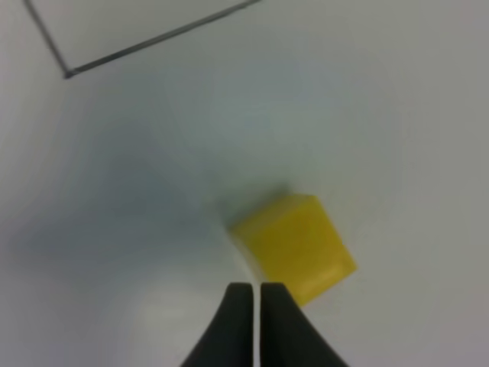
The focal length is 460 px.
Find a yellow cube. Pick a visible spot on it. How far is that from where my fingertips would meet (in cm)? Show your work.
Where the fingertips would meet: pixel (261, 299), depth ≈ 12.4 cm
Yellow cube: pixel (291, 238), depth ≈ 21.4 cm
Ahead = object depth − fingertip depth = 21.4 − 12.4 = 9.0 cm
Right of the fingertips ≈ 1.6 cm
Down from the fingertips ≈ -0.6 cm
Total distance = √(ahead² + right² + down²) = √(9.0² + 1.6² + (-0.6)²) = 9.2 cm
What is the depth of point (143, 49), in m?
0.235
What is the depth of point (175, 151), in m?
0.243
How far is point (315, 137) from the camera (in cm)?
26.1
